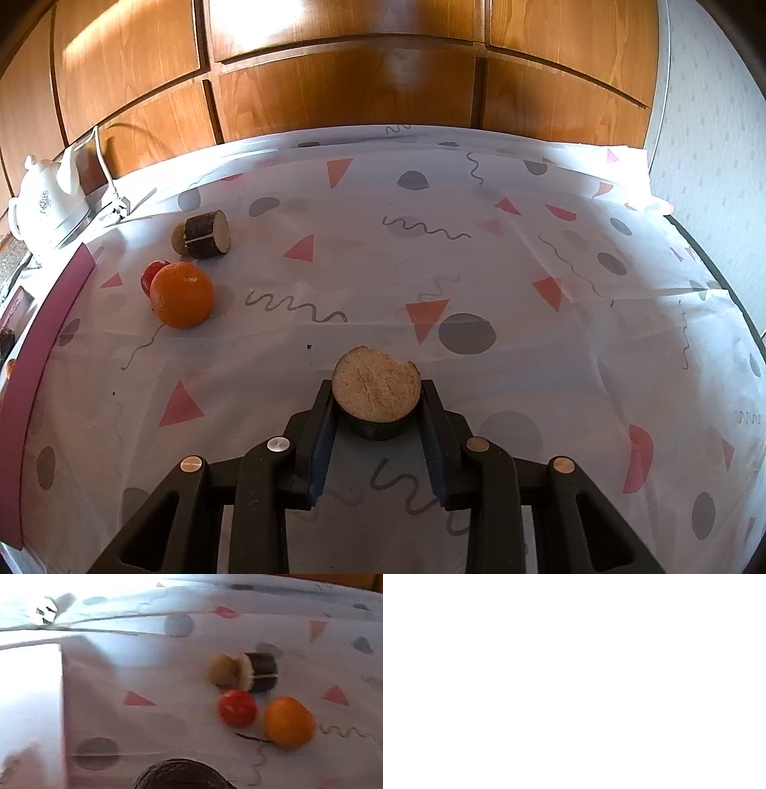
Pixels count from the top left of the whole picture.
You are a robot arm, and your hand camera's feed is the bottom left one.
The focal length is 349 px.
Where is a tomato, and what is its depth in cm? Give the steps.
Location: (237, 708)
Opposite edges: (217, 709), (257, 709)
Size in the image = 257 − 217 = 40 px
Real size ≈ 3.1 cm
Depth = focal length × real size ÷ size in the image = 349 × 3.1 ÷ 40 = 27.0 cm
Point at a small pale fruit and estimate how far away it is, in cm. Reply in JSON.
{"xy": [222, 668], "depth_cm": 30.1}
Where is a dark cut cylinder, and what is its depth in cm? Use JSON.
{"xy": [260, 671], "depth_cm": 28.7}
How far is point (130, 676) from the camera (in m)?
0.305
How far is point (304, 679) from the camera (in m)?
0.328
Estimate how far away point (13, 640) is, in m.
0.319
